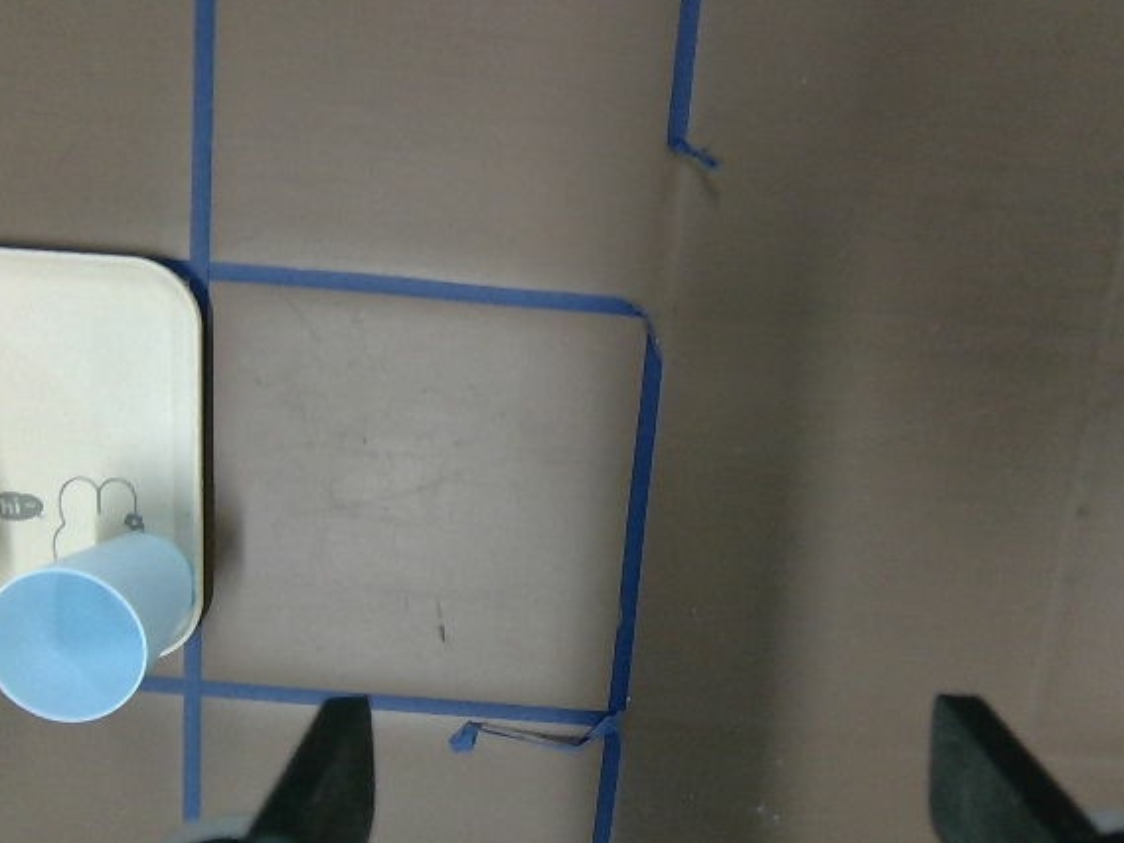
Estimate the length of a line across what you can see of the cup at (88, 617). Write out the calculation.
Actual size ≈ 7.4 cm
Edges: (64, 557), (123, 703)
Size in the image = √((123 − 64)² + (703 − 557)²) = 157 px
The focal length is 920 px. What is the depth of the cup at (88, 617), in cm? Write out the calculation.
Depth = focal length × actual size / size in the image = 920 × 7.4 / 157 = 43.4 cm
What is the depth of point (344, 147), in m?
0.47
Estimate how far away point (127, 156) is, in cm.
46.5
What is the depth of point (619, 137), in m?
0.47
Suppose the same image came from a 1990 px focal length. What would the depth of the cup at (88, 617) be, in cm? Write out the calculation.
Depth = focal length × actual size / size in the image = 1990 × 7.4 / 157 = 93.8 cm
